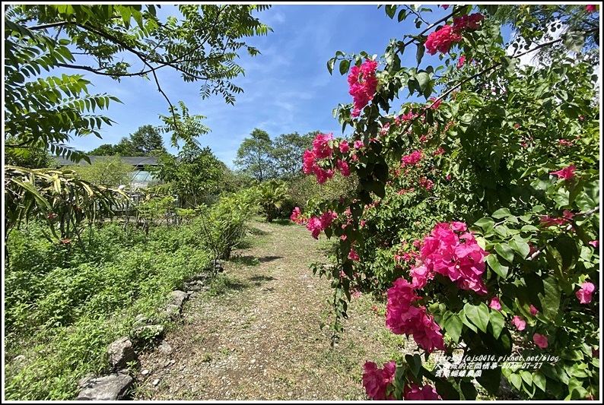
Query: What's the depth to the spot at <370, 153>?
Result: Somewhere near 1616 mm.
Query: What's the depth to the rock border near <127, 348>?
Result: Somewhere near 2620 mm.
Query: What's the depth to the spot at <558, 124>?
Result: Somewhere near 2176 mm.
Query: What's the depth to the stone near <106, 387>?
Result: Somewhere near 2212 mm.
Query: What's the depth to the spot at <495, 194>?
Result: Somewhere near 1602 mm.
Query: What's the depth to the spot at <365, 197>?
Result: Somewhere near 1671 mm.
